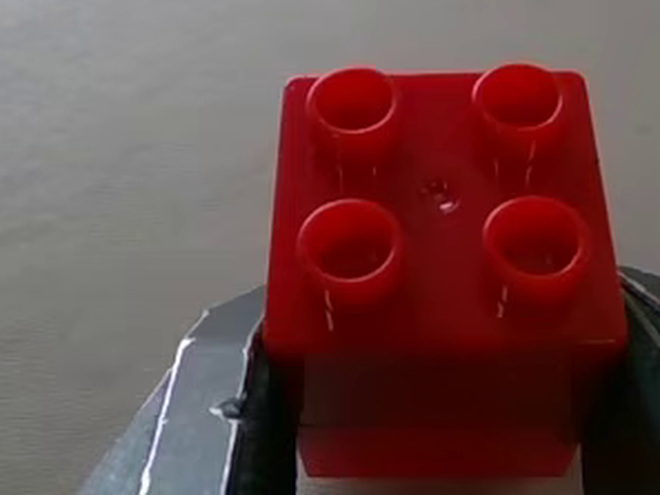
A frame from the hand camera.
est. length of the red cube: 2 inches
